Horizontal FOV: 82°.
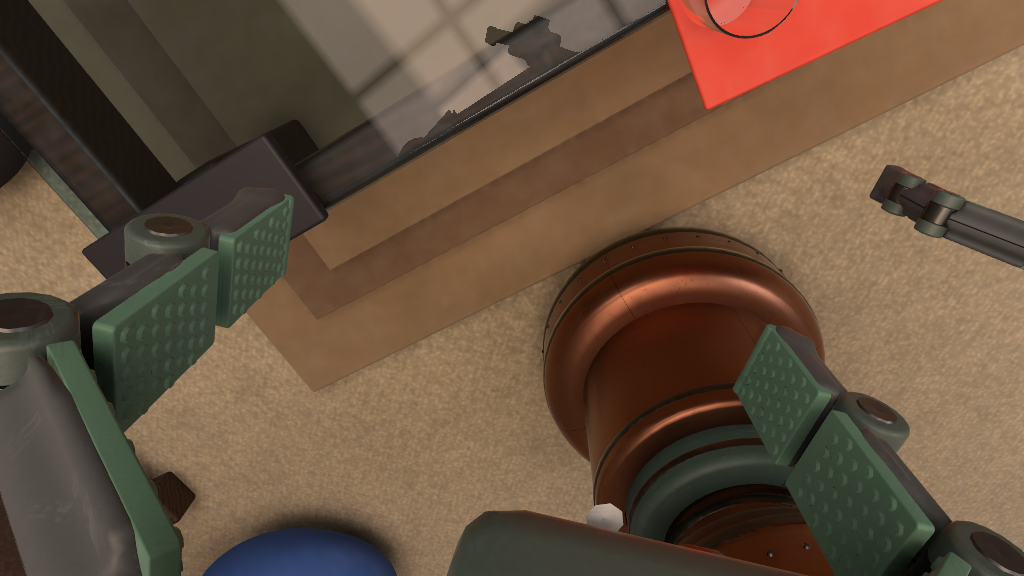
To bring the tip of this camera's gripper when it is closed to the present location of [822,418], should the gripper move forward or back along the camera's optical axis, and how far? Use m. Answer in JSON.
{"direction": "back", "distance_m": 0.025}

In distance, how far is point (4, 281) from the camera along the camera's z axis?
4.118ft

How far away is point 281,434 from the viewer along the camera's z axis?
1.410 metres

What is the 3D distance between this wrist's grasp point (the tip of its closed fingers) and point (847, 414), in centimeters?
8.6

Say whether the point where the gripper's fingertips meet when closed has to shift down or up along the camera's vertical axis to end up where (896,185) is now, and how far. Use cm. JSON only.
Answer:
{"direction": "up", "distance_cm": 7.0}

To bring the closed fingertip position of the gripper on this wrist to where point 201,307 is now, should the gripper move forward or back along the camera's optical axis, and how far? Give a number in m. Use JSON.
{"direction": "back", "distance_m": 0.049}

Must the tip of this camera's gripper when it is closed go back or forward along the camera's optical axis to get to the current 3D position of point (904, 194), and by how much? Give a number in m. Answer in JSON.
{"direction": "forward", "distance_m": 0.206}

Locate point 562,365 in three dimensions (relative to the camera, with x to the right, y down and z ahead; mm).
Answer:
(91, 140, 1070)

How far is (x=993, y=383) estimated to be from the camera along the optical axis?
1276 mm

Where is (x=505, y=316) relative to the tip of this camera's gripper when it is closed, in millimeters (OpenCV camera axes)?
(-18, 57, 1076)

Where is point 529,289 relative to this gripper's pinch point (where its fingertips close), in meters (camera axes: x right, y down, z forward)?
(0.032, 0.000, 1.046)

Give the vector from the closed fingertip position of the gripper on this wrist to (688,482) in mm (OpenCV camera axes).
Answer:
(216, 240, 566)

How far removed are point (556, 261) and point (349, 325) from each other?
45.9 cm

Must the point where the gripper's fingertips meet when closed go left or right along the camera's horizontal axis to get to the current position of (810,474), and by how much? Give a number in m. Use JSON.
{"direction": "right", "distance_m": 0.065}

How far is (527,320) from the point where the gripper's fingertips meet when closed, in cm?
108.0

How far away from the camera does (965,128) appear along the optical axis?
104.8 cm

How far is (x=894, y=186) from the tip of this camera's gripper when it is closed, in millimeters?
335

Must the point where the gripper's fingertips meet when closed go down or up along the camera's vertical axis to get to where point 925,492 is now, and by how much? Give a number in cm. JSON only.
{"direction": "down", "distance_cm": 3.8}

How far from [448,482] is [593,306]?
689 mm

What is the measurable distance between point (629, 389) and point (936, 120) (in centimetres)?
74.7
